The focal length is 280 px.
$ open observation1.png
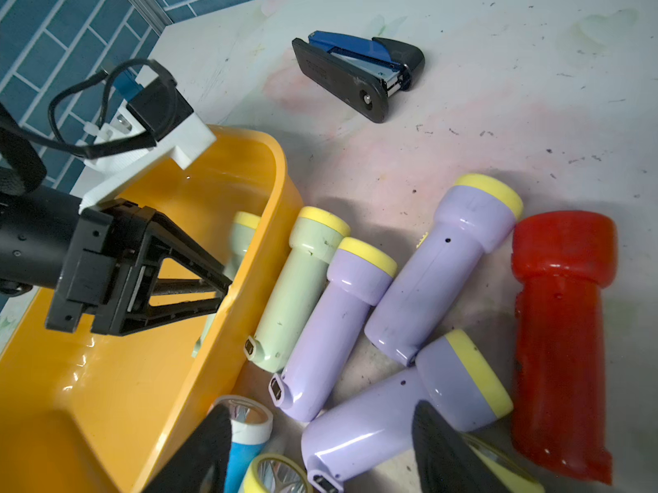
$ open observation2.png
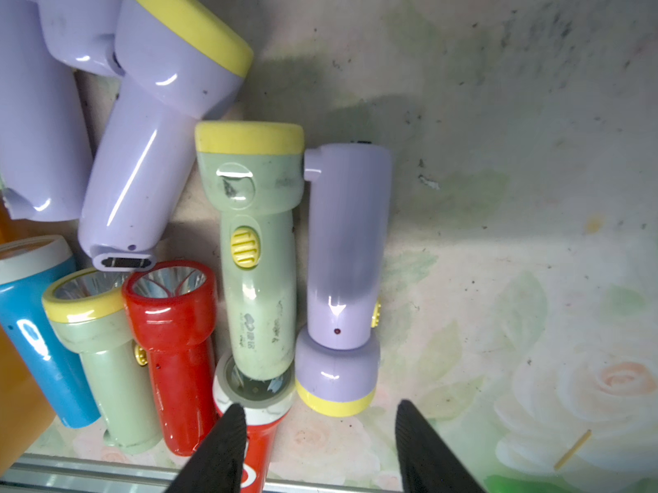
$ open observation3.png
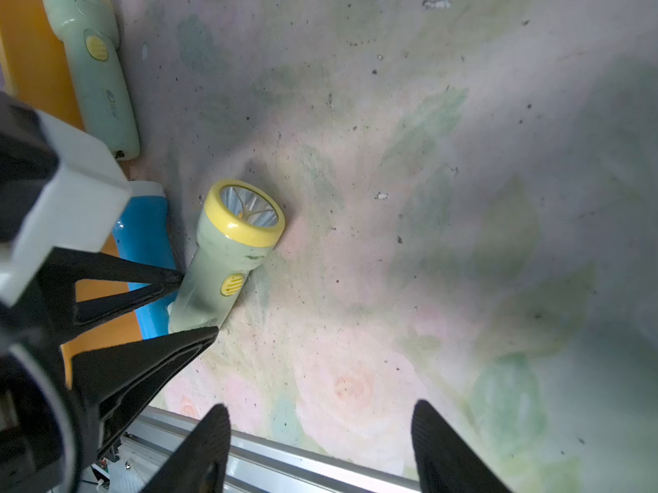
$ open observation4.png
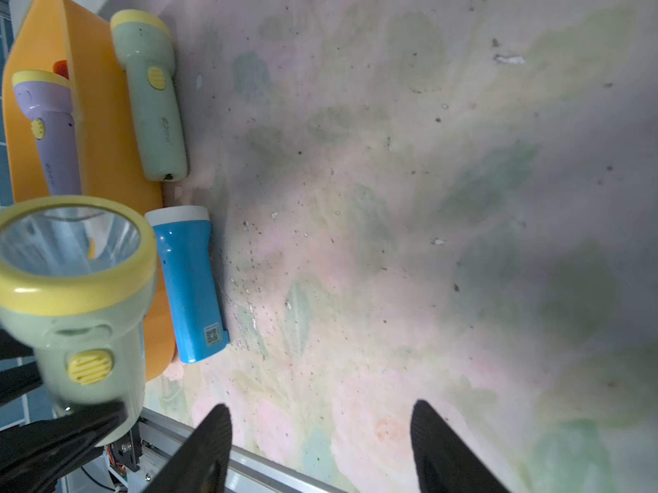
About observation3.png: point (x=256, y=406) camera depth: 21.1 cm
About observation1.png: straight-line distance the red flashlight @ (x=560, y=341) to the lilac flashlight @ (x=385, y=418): 9.8 cm
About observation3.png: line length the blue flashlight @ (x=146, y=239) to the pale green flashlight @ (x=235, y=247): 9.9 cm
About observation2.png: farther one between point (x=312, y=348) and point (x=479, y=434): Point (x=479, y=434)
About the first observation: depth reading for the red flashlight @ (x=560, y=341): 14.7 cm
